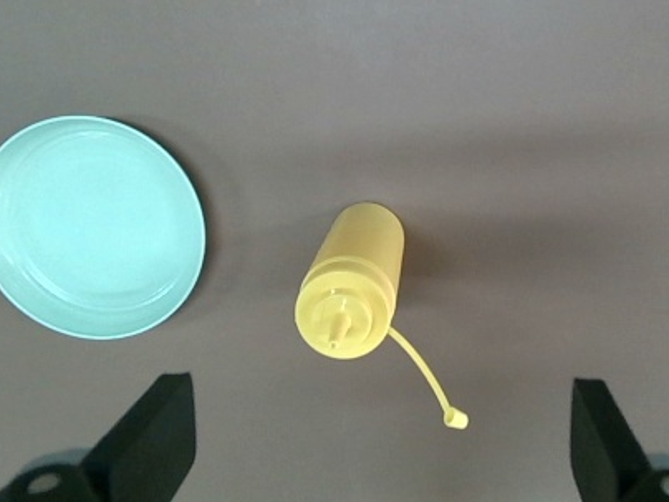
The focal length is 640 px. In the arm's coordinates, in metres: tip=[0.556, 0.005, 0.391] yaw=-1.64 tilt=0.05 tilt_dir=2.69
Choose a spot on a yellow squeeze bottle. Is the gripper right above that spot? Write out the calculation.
Yellow squeeze bottle: at (348, 285)
Where the gripper would land: (422, 154)
Gap right in the picture ~ -0.043 m
Gap up in the picture ~ -0.057 m
Picture right, in the arm's axes = (cos(yaw), sin(yaw)) = (cos(-1.64), sin(-1.64)) = (-0.069, -0.998)
Picture up, in the arm's axes = (-sin(yaw), cos(yaw)) = (0.998, -0.069)
Move = gap right * picture right + gap up * picture up = -0.043 * (-0.069, -0.998) + (-0.057) * (0.998, -0.069) = (-0.054, 0.047) m
New position = tip + move = (0.556, 0.005) + (-0.054, 0.047) = (0.502, 0.052) m
Distance to move = sqrt((-0.054)**2 + 0.047**2) = 0.072 m
Lined up (within 0.02 m)? 0.072 >= 0.02, so no
